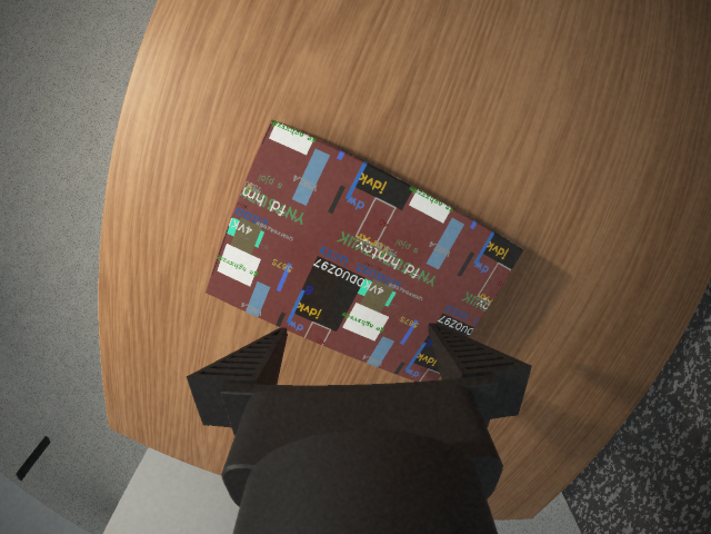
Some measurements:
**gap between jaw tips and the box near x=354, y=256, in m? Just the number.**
0.05

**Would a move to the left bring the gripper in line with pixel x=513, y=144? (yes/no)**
No.

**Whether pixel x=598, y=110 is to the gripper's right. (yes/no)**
Yes.

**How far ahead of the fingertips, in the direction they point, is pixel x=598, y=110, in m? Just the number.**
0.07

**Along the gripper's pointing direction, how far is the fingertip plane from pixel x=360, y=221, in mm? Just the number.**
43

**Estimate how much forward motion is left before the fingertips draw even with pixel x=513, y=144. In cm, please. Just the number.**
7

